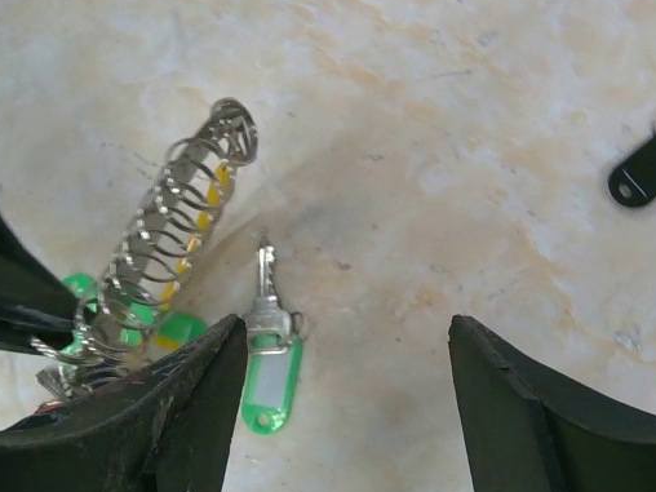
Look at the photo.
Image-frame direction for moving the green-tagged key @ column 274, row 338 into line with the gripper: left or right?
right
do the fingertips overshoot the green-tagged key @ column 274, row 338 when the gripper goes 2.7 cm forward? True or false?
false
